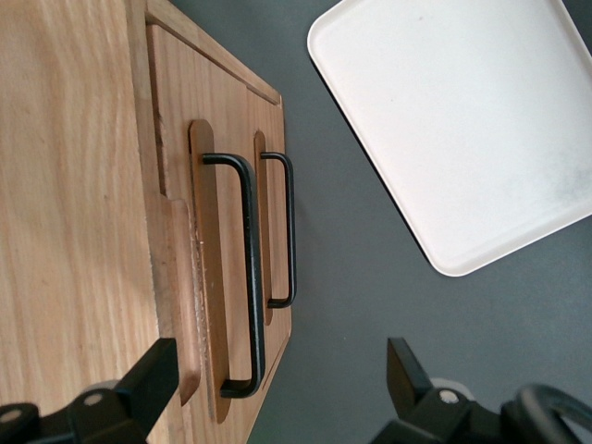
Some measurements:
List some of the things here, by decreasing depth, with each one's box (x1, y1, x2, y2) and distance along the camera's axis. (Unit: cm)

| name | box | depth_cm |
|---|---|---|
| white tray | [308, 0, 592, 276] | 44.0 |
| wooden cabinet | [0, 0, 291, 443] | 18.0 |

